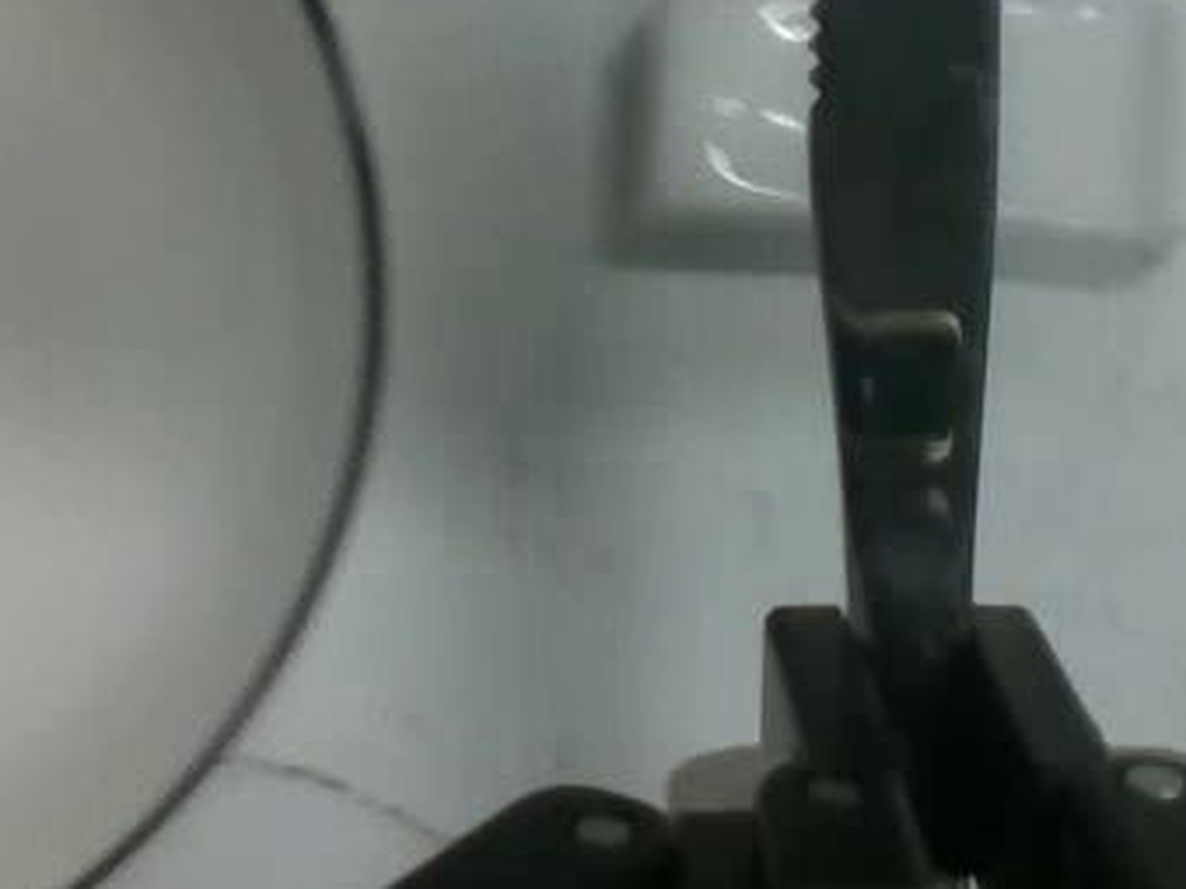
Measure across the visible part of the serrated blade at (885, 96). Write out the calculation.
Real span ≈ 1.4 cm
Edge pixels: (820, 95), (995, 99)
Span in pixels = sqrt((995 - 820)^2 + (99 - 95)^2) = 175 px
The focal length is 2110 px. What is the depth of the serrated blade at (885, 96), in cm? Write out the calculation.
Depth = focal length * real span / span in pixels = 2110 * 1.4 / 175 = 16.9 cm
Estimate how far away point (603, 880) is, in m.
0.128
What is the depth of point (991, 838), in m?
0.160
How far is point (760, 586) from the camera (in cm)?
28.0
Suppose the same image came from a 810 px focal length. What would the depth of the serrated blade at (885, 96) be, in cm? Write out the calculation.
Depth = focal length * real span / span in pixels = 810 * 1.4 / 175 = 6.5 cm
